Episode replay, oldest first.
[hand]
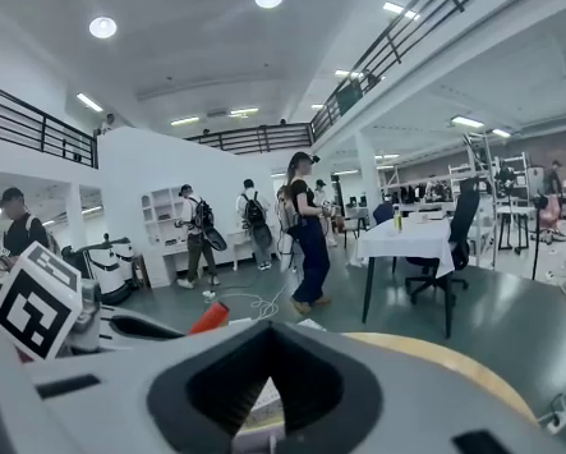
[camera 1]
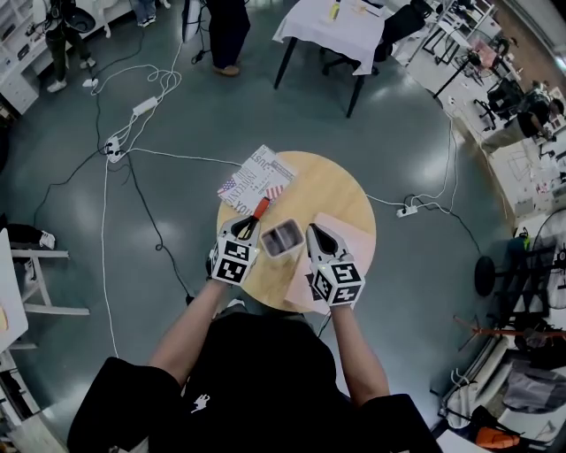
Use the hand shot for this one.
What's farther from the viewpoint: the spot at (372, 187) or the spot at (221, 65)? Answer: When the spot at (372, 187) and the spot at (221, 65) are compared by camera distance, the farther is the spot at (221, 65).
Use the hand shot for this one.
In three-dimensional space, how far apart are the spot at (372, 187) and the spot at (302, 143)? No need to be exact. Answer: The distance of the spot at (372, 187) from the spot at (302, 143) is about 2.7 m.
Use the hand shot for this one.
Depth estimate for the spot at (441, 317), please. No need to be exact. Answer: Seen from the camera, the spot at (441, 317) lies at a depth of 1.2 m.
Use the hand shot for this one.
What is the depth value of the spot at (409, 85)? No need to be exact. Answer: The camera's distance to the spot at (409, 85) comes out to 2.1 m.
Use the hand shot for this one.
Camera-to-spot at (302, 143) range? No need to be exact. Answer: The spot at (302, 143) has a depth from the camera of 5.3 m.
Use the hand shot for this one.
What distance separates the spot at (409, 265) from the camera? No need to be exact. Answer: The spot at (409, 265) appears at a camera distance of 2.4 m.
